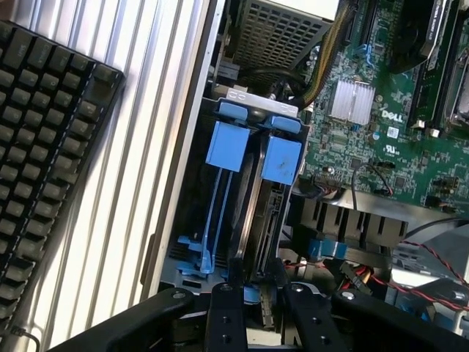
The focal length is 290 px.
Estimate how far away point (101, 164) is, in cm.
31.9
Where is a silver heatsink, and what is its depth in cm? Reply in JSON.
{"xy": [352, 98], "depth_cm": 31.6}
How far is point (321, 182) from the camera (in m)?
0.320
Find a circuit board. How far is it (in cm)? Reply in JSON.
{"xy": [426, 161], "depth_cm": 33.7}
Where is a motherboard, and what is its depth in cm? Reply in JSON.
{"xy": [414, 137], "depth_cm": 33.4}
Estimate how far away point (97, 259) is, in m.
0.324
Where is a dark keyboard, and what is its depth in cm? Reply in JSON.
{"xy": [59, 94], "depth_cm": 27.6}
